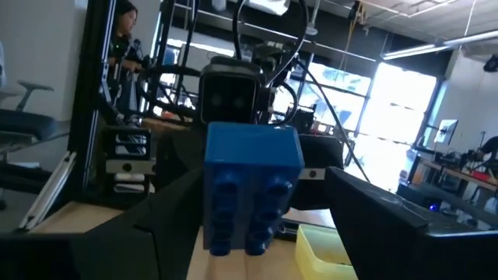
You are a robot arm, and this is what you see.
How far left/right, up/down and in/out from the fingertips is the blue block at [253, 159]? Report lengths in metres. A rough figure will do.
left: 0.01 metres, up: 0.02 metres, back: 0.02 metres
